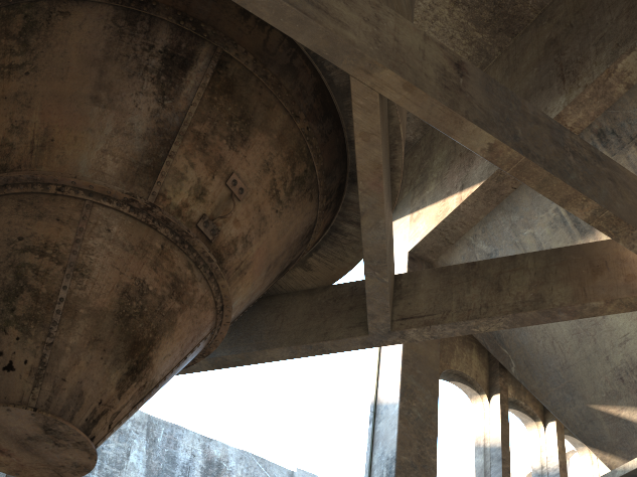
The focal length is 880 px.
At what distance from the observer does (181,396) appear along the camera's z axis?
25.8m

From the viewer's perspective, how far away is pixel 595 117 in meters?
9.97

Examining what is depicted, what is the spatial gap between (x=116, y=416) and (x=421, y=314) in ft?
9.45

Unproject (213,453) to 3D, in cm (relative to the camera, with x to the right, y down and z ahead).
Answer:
(-611, 1251, 5104)

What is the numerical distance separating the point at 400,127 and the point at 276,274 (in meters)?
1.43

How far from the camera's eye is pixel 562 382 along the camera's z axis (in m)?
10.5

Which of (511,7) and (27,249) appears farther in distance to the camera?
(511,7)

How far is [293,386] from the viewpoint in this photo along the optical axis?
27.9 m

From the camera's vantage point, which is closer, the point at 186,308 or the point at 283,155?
the point at 186,308

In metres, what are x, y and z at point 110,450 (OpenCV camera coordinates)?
(-11.15, 11.34, 47.24)

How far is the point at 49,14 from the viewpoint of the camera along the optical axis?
5737 mm

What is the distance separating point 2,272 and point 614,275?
4.46 m

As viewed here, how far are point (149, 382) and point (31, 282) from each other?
94 centimetres

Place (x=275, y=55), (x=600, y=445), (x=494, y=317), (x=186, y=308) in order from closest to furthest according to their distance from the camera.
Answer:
1. (x=186, y=308)
2. (x=275, y=55)
3. (x=494, y=317)
4. (x=600, y=445)

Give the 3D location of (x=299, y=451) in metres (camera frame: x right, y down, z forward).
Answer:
(-0.62, 6.71, 27.48)

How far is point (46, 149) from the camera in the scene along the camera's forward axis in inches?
214

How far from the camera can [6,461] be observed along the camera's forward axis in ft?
17.5

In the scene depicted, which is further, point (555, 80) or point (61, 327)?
point (555, 80)

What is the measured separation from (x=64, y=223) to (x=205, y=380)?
2168cm

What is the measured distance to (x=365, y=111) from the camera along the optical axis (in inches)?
226

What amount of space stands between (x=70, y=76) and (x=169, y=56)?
605 millimetres

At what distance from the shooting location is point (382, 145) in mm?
6050

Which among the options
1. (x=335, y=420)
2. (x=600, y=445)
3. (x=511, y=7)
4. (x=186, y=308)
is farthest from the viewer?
(x=335, y=420)
